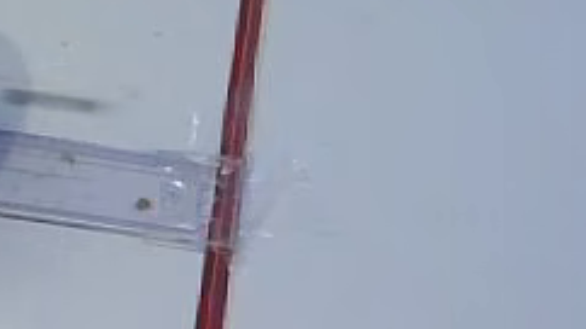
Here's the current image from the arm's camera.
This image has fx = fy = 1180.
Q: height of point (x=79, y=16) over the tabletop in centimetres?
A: ~0.0 cm
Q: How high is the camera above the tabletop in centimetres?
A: ~41.5 cm
